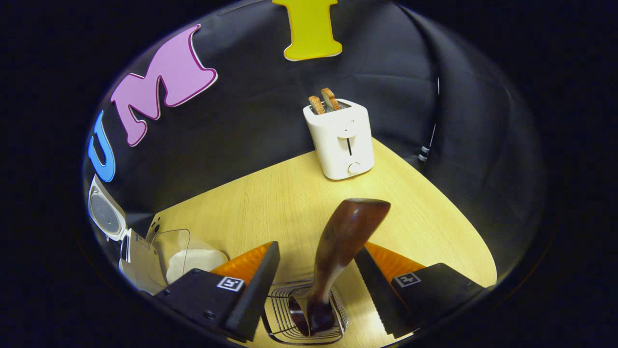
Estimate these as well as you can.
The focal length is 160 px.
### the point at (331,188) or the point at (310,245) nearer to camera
the point at (310,245)

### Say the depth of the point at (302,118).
413 mm

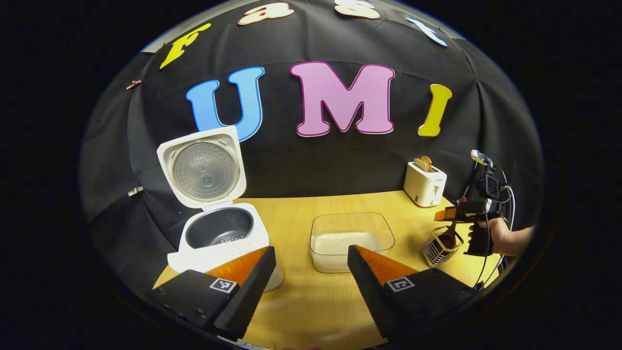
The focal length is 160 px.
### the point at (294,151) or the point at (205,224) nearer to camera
the point at (205,224)

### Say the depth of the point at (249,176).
619 mm

